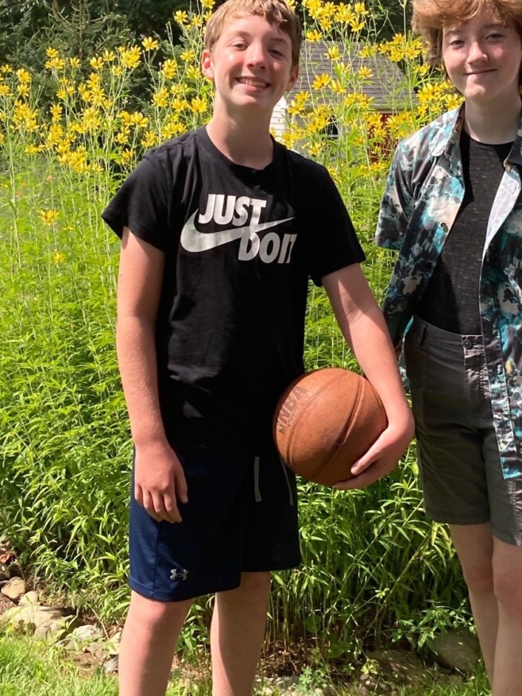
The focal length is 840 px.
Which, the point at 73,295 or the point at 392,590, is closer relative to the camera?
the point at 392,590

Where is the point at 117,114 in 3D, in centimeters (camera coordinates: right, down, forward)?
(-75, -122, 438)

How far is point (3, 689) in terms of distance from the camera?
3.01 m

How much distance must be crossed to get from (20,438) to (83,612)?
84 cm

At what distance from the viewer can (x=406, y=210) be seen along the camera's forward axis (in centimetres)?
266

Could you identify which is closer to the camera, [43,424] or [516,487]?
[516,487]

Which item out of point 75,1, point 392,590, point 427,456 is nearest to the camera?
point 427,456

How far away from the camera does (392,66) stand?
4170mm

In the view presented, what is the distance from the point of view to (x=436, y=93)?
3.51m

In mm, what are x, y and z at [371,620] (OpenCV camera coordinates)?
(461, 1138, 3507)

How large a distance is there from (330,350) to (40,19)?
79.6 ft

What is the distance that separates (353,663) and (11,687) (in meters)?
1.33

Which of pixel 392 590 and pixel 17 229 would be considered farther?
pixel 17 229

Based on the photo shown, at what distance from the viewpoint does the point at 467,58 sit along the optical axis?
235 centimetres

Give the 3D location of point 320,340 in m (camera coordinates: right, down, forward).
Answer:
(0.24, -0.03, 3.42)

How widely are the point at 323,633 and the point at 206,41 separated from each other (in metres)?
2.29

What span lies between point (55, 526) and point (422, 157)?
2487 mm

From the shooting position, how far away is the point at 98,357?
142 inches

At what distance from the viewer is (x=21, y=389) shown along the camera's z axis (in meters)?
3.95

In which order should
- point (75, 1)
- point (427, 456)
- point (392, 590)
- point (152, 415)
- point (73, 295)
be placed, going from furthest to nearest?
point (75, 1) → point (73, 295) → point (392, 590) → point (427, 456) → point (152, 415)

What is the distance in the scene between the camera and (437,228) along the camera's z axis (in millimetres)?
2490

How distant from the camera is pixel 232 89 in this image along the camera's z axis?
88.4 inches

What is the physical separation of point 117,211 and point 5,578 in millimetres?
2579
